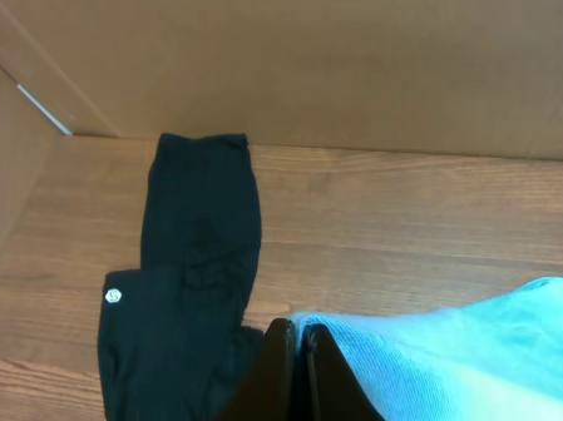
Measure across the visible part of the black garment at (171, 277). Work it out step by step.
True size ≈ 21.1 cm
Endpoints: (107, 277), (253, 277)
Size in the image = 253 - 107 = 146 px
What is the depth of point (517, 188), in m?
0.591
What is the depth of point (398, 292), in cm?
53.9
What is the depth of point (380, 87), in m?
0.520
